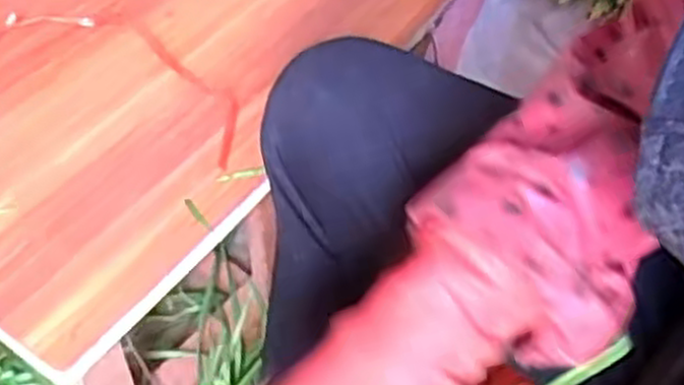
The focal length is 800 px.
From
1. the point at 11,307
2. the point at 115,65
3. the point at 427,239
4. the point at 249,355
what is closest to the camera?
the point at 427,239

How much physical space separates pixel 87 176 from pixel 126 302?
126 millimetres

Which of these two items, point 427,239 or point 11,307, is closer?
point 427,239

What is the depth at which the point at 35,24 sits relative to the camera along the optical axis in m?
0.727

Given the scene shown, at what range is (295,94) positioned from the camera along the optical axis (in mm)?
483

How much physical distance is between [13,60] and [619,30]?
534 millimetres

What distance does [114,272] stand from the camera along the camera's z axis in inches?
22.69

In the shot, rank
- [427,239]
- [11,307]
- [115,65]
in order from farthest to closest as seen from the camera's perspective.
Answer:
[115,65] → [11,307] → [427,239]

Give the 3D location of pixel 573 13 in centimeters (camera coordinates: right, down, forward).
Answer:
(24.7, -19.1, 83.3)

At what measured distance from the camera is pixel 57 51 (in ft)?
2.363

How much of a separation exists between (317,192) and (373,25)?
0.311 m

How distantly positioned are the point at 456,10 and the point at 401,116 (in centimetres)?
43.6

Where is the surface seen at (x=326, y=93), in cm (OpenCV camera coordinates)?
(-0.9, -5.8, 46.7)

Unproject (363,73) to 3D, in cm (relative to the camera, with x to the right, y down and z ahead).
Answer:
(1.3, -7.1, 47.0)

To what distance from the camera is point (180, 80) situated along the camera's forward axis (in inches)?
27.68

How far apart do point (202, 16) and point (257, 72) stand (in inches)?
3.82

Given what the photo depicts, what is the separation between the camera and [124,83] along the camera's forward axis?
69.8cm

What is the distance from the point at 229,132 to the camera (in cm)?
66.3

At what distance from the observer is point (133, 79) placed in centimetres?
70.2

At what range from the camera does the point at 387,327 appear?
314mm

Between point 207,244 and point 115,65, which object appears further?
point 115,65

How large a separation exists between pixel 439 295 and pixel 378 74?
7.56 inches

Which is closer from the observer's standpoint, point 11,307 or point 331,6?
point 11,307
